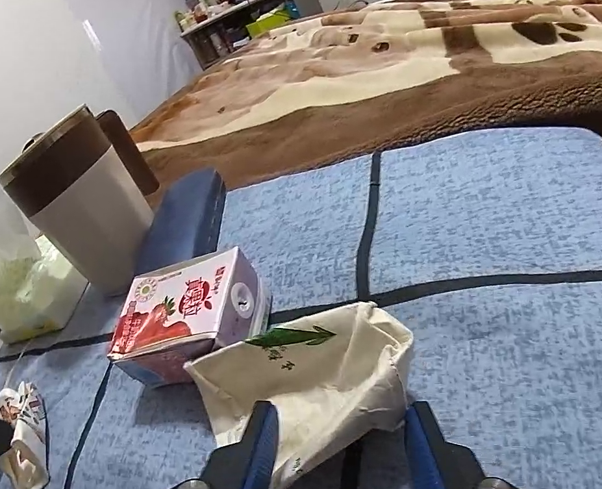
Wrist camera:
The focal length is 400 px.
<question>How far does the spot at (62,246) lie from the point of view of this shot?
1: 14.8 centimeters
2: 26.5 centimeters
3: 84.9 centimeters
4: 47.4 centimeters</question>
<answer>2</answer>
<question>distance from camera to the spot at (89,55)?
1: 302.3 centimeters
2: 149.4 centimeters</question>
<answer>2</answer>
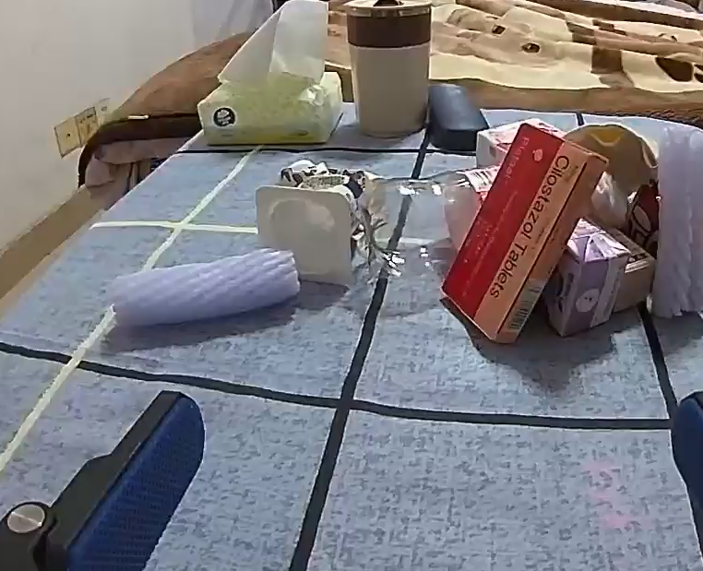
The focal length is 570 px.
<question>How far does the spot at (144,512) lie from the point of view of this shot?
1: 12.9 centimeters
2: 8.8 centimeters</question>
<answer>2</answer>
<question>distance from camera to the spot at (123,493)?
1: 8.2 centimeters
2: 4.3 centimeters</question>
<answer>1</answer>
